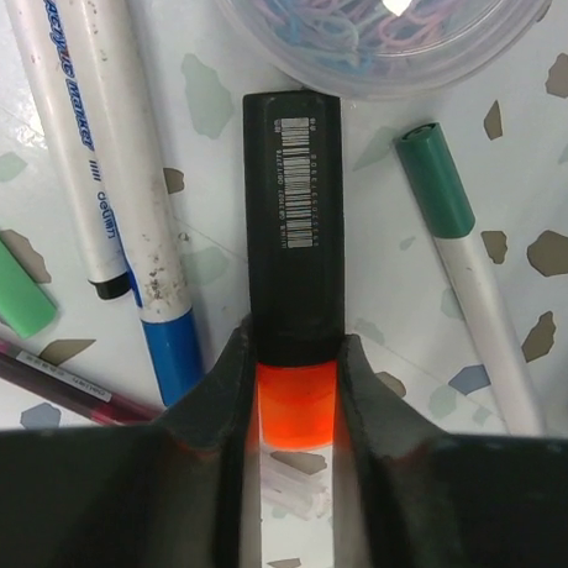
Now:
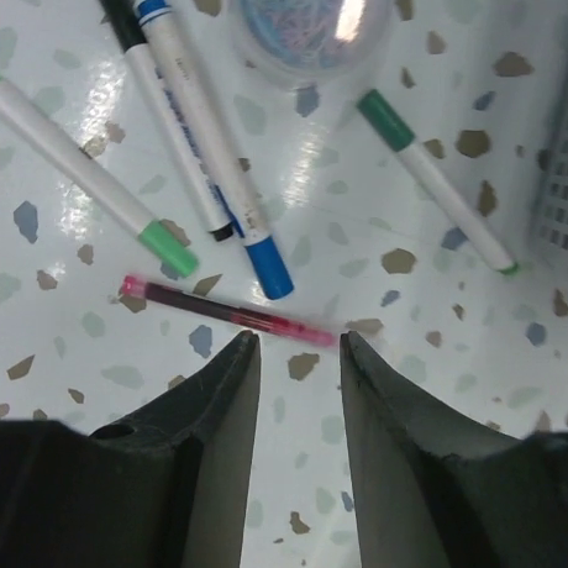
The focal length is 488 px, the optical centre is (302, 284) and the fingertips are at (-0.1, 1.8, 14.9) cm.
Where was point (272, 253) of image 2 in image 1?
[184, 339]
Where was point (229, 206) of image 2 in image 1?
[124, 250]
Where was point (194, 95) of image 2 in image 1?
[100, 36]
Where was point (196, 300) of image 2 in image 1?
[39, 375]
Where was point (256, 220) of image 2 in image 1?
[167, 286]
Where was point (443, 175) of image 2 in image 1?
[492, 288]
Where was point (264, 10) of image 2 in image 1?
out of view
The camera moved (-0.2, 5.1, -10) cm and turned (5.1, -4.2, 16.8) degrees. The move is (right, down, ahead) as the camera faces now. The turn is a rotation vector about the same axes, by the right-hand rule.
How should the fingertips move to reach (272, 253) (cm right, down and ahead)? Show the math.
In image 1: (184, 339)
Lens distortion: small
Without the rotation = (184, 339) rotated by (-5.1, 4.2, -16.8) degrees = (246, 409)
Disparity in y = 409 − 253 = 156 px
Pixels from centre = 409 − 284 = 125 px
Depth = (focal length × move down − pixels from centre × move ahead) ÷ disparity = (488 × 5.1 − 125 × (-10)) ÷ 156 = (2488.8 − (-1250)) ÷ 156 = 3738.8 ÷ 156 = 24.0 cm
Right of the camera = (x − centre x) × depth ÷ focal length = (272 − 302) × 24.0 ÷ 488 = -1.5 cm
Down from the camera = (y − centre y) × depth ÷ focal length = (253 − 284) × 24.0 ÷ 488 = -1.5 cm
From the fingertips = (right, down, depth) − fingertips = (-1.5, -1.5, 24.0) − (-0.1, 1.8, 14.9) = (-1.4, -3.3, 9.1) cm
Between the fingers? no
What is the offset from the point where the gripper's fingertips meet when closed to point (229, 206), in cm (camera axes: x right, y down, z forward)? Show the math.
In image 1: (124, 250)
Lens distortion: small
Without the rotation = (124, 250) rotated by (-5.1, 4.2, -16.8) degrees = (167, 340)
Disparity in y = 340 − 206 = 134 px
Pixels from centre = 340 − 284 = 56 px
Depth = (focal length × move down − pixels from centre × move ahead) ÷ disparity = (488 × 5.1 − 56 × (-10)) ÷ 134 = (2488.8 − (-560)) ÷ 134 = 3048.8 ÷ 134 = 22.8 cm
Right of the camera = (x − centre x) × depth ÷ focal length = (229 − 302) × 22.8 ÷ 488 = -3.4 cm
Down from the camera = (y − centre y) × depth ÷ focal length = (206 − 284) × 22.8 ÷ 488 = -3.6 cm
From the fingertips = (right, down, depth) − fingertips = (-3.4, -3.6, 22.8) − (-0.1, 1.8, 14.9) = (-3.3, -5.4, 7.9) cm
Between the fingers? no
